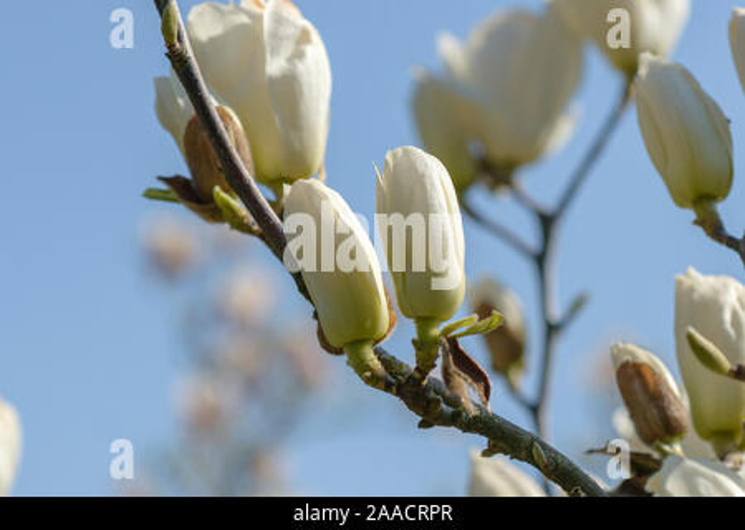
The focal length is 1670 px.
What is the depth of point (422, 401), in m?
0.52
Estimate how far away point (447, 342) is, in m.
0.54
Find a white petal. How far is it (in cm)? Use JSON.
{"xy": [173, 108], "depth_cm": 60.3}
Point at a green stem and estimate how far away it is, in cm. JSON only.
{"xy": [426, 346], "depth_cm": 52.9}
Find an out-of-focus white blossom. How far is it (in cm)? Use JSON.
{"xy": [684, 133], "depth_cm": 61.4}
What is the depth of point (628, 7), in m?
0.81
